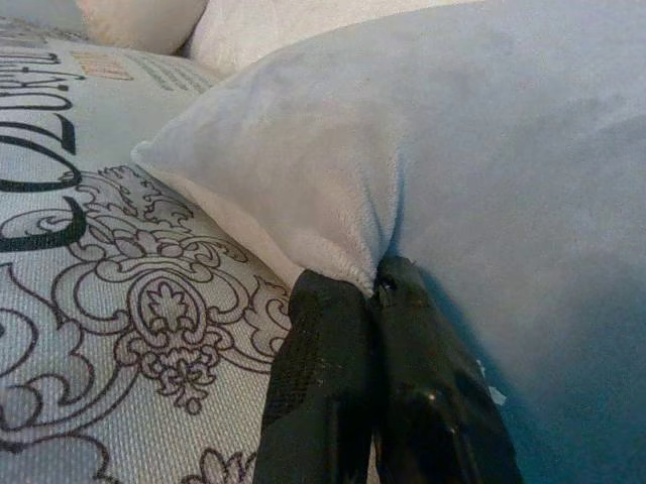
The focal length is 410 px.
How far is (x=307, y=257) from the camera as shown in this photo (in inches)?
3.90

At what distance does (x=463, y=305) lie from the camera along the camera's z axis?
0.323ft

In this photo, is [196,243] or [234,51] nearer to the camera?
[196,243]

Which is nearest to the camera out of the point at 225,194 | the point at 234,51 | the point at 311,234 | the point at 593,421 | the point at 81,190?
the point at 593,421

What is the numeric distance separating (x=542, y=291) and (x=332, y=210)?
51 mm

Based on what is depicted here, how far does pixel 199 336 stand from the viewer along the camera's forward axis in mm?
122

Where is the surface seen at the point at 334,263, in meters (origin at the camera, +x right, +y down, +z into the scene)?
(0.001, 0.005, 0.090)

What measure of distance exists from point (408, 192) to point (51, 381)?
0.10 metres

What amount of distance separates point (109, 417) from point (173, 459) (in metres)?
0.02

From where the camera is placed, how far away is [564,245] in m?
0.09

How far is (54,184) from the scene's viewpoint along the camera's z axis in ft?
0.57

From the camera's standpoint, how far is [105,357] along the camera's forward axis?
10.7 cm

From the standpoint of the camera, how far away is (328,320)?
0.07 m

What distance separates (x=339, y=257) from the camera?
9.1cm

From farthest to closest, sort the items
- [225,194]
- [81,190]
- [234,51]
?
[234,51]
[81,190]
[225,194]

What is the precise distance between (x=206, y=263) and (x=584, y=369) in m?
0.12

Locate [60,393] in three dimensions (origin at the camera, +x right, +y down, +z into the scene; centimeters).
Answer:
(-6.4, 3.6, 9.7)

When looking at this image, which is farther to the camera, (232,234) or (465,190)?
(232,234)

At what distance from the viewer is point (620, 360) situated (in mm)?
80

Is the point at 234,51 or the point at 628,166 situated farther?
the point at 234,51

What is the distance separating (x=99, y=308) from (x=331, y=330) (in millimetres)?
81

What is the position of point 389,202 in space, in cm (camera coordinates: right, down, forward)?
(1.5, -1.0, 10.0)

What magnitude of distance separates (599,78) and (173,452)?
0.527ft
